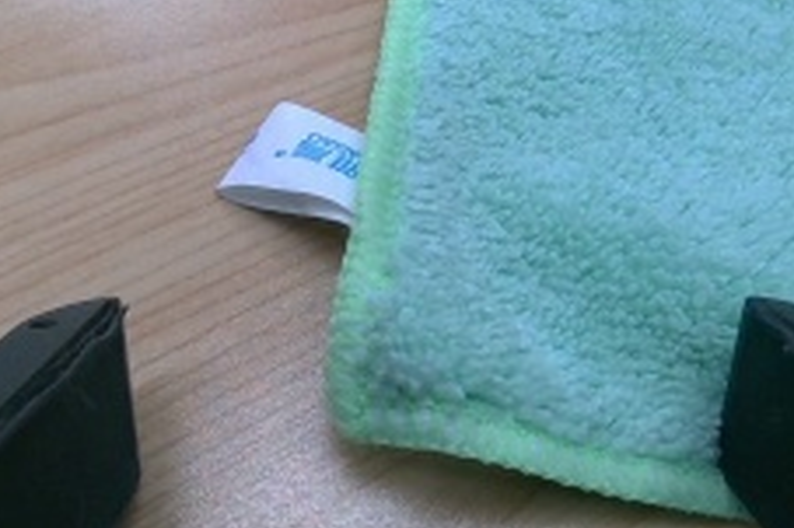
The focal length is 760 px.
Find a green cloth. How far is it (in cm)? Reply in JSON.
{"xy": [697, 120], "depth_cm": 11.6}
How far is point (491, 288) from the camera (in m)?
0.101
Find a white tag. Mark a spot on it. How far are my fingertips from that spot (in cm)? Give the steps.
Where the fingertips would meet: at (450, 396), depth ~ 11.2 cm
White tag: at (292, 176), depth ~ 11.4 cm
Forward = object depth - fingertip depth = 11.4 - 11.2 = 0.2 cm
Right of the fingertips ~ -2.4 cm
Down from the fingertips ~ -3.3 cm
Total distance = sqrt(forward**2 + right**2 + down**2) = sqrt(0.2**2 + (-2.4)**2 + (-3.3)**2) = 4.1 cm
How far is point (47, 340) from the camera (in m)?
0.077
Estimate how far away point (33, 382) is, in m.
0.070
